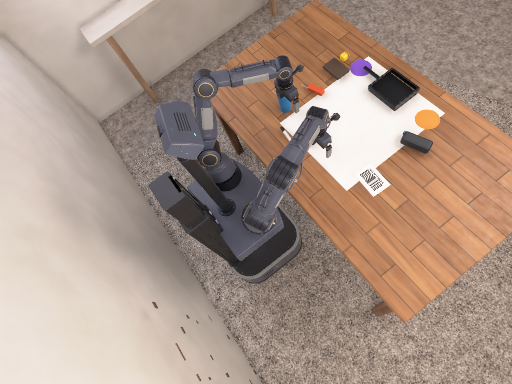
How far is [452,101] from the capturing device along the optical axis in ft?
5.270

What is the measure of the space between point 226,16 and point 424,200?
244.6 cm

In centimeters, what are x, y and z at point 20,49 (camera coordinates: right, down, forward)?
(-156.4, -94.6, 225.0)

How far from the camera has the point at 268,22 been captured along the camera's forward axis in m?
3.084

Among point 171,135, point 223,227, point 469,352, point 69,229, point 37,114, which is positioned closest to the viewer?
point 171,135

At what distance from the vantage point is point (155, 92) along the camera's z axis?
3034 millimetres

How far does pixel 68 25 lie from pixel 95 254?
188.4 cm

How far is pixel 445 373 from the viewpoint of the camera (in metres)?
1.839

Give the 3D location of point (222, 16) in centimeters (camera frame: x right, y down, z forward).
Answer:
(-29.6, -155.2, 299.7)

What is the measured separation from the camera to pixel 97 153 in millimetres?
2252

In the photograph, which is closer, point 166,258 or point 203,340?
point 203,340

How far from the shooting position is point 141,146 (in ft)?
9.305

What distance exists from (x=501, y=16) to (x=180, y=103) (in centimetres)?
286.5

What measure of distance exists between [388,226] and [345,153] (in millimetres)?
395

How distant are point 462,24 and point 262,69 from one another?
2.265 m

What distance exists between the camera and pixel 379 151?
158.1 centimetres

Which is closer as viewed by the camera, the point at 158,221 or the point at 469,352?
the point at 469,352

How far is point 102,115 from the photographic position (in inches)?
117.87

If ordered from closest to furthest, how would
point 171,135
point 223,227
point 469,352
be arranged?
point 171,135, point 223,227, point 469,352

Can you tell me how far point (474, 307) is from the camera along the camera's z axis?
1.928 meters

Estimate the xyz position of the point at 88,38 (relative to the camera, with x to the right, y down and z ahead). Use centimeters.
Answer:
(-114.4, -104.8, 231.3)

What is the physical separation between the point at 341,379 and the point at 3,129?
2.036 m

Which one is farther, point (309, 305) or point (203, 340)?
point (309, 305)
